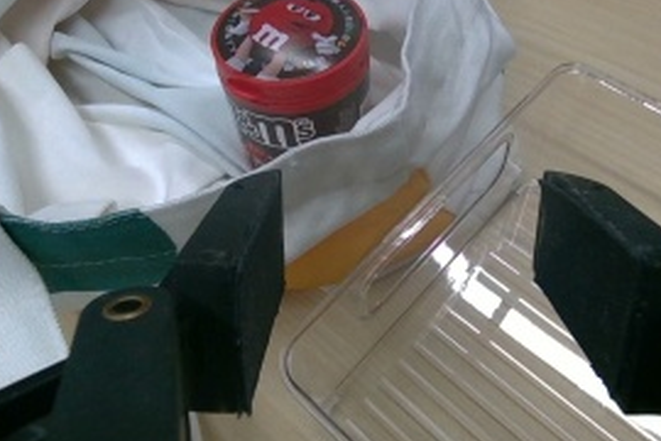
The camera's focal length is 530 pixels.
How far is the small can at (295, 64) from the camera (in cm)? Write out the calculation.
Real span ≈ 5.7 cm
Edges: (226, 89), (365, 40)
Span in the image = sqrt((365 - 226)^2 + (89 - 40)^2) = 147 px
Distance from the camera = focal length * real span / span in the image = 530 * 5.7 / 147 = 20.6 cm
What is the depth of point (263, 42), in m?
0.208
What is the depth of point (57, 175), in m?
0.247
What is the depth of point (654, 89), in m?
0.295
